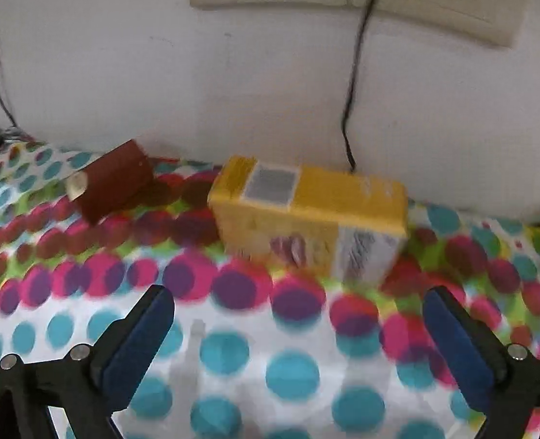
[INFO] camera range to the spot at pixel column 450, row 244: 16.0 cm
[INFO] further back: the spot at pixel column 125, row 353 or the spot at pixel column 335, row 23: the spot at pixel column 335, row 23
[INFO] front-most of the spot at pixel column 166, row 303, the spot at pixel column 472, row 117: the spot at pixel column 166, row 303
[INFO] the spot at pixel column 472, row 83 depth from viewpoint: 11.6 cm
[INFO] the spot at pixel column 297, row 77 depth from viewpoint: 14.9 cm
